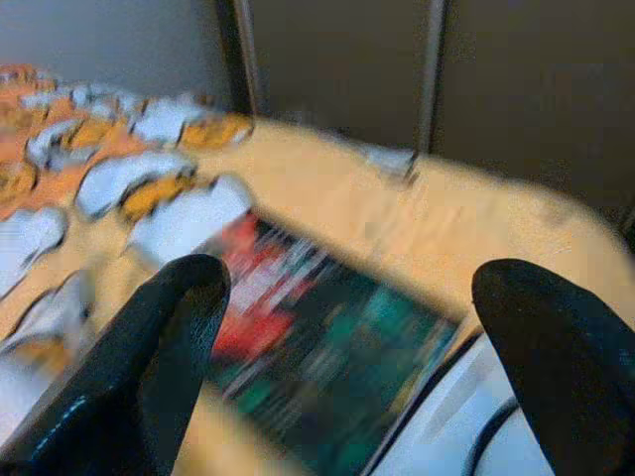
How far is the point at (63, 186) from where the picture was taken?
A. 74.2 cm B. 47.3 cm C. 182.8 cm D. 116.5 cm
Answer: B.
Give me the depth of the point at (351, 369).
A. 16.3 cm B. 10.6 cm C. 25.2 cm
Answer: C.
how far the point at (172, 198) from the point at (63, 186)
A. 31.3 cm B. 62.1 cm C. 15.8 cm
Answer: C.
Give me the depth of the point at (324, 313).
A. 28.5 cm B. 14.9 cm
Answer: A.
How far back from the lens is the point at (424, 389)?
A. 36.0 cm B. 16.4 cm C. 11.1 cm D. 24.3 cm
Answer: D.
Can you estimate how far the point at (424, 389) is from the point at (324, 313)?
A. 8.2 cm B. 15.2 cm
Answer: A.
